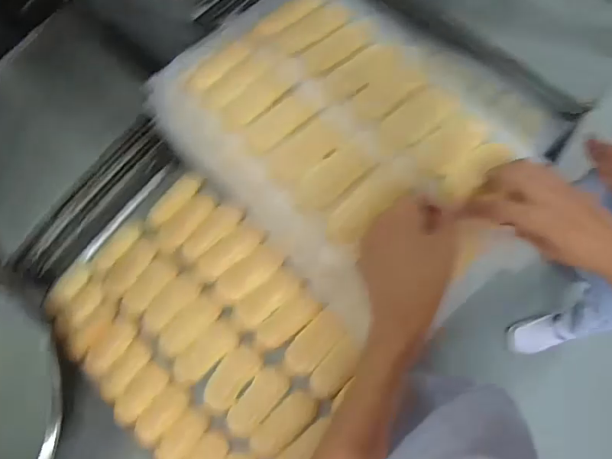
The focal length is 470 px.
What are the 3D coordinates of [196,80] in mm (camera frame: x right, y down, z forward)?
(-138, -184, 550)

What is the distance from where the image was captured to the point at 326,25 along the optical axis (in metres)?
0.527

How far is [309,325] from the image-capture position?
56.1 cm

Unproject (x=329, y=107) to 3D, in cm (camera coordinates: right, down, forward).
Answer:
(2.2, -12.8, 47.9)

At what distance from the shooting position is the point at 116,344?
0.569 m

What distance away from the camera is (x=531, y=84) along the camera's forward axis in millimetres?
645

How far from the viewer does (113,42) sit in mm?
713

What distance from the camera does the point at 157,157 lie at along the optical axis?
0.646m

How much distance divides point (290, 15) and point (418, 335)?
41.3 cm

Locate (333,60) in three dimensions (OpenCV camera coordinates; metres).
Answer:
(0.027, -0.192, 0.508)

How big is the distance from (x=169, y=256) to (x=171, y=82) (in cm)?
22.9

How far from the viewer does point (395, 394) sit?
0.311 meters

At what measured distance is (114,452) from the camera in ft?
1.676

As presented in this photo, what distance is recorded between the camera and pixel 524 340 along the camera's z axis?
120.3 centimetres
